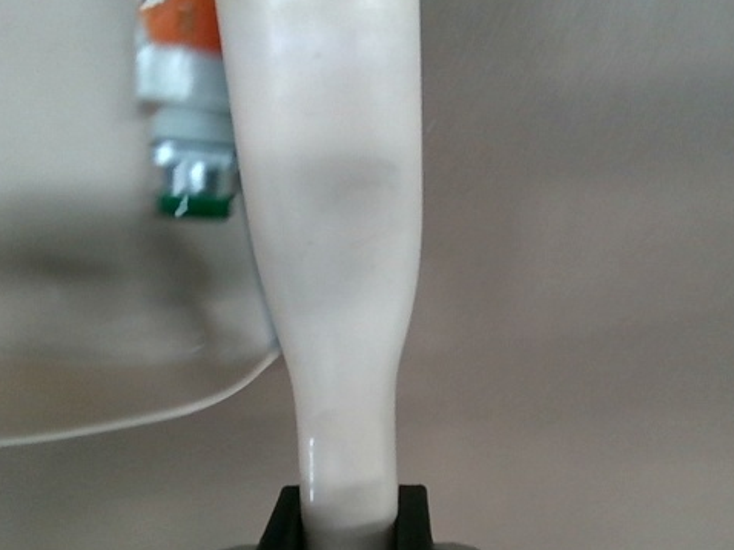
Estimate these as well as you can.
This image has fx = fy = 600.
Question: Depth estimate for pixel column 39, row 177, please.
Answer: around 20.2 cm

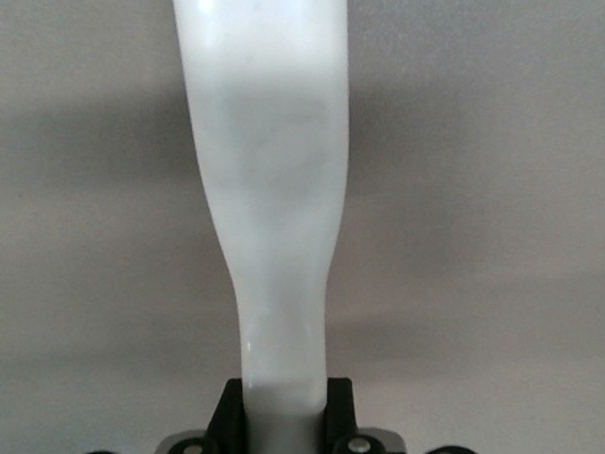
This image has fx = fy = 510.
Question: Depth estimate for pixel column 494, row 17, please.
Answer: around 14.9 cm

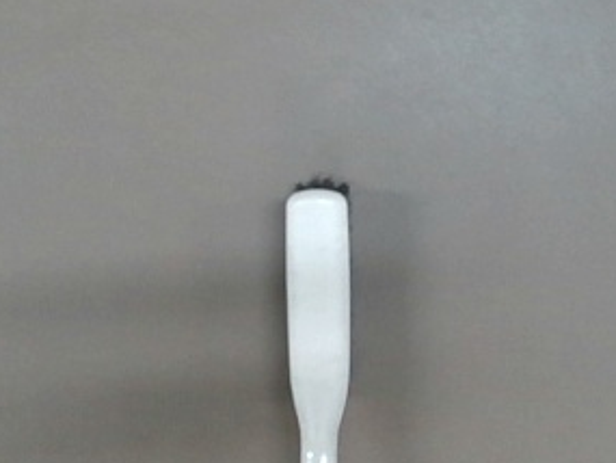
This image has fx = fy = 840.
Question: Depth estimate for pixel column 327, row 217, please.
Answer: around 51.1 cm

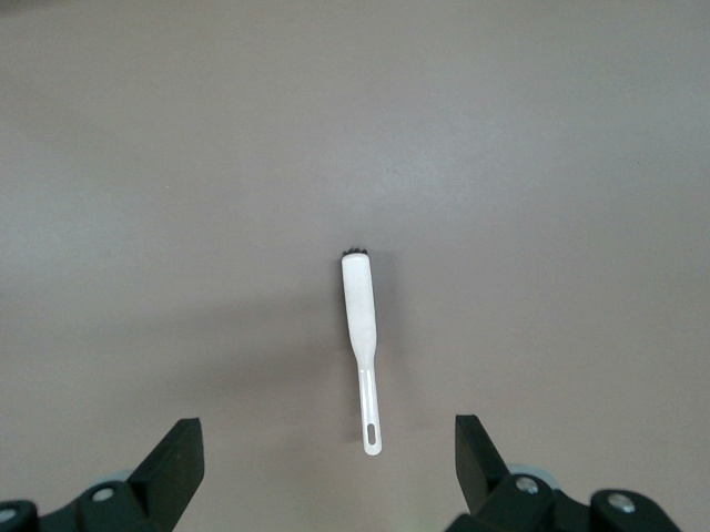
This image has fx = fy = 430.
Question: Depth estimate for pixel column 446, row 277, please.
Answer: around 63.7 cm

